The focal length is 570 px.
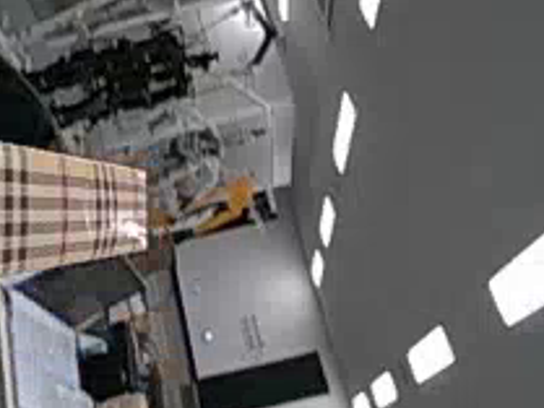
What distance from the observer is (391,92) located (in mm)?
4656

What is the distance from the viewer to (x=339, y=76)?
19.411 feet

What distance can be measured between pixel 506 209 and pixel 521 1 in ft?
3.73

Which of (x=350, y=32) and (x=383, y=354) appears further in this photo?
(x=383, y=354)

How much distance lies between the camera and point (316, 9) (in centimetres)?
608.4

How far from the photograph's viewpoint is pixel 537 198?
9.963 feet

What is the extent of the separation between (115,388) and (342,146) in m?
5.14

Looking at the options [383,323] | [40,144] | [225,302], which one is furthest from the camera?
[225,302]

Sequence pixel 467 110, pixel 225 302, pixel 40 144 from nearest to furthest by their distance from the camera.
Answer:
pixel 40 144 → pixel 467 110 → pixel 225 302

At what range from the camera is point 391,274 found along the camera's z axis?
19.221ft

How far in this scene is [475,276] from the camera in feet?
13.12

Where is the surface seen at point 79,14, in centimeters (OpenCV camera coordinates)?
(-121.0, -119.9, 340.6)

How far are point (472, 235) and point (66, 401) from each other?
3202mm

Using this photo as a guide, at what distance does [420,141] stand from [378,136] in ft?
2.99

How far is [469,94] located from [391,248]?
2429mm

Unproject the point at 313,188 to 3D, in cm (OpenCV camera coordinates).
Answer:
(56.8, -22.9, 852.3)

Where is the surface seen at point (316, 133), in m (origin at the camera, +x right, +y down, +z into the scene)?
(0.533, -0.909, 7.503)

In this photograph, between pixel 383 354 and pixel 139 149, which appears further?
pixel 383 354

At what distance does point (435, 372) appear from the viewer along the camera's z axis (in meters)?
5.23

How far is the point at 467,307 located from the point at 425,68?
1700 millimetres

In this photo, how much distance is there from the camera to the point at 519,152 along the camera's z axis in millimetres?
3110

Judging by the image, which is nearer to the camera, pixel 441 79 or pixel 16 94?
pixel 16 94

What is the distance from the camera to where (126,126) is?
5.03 m
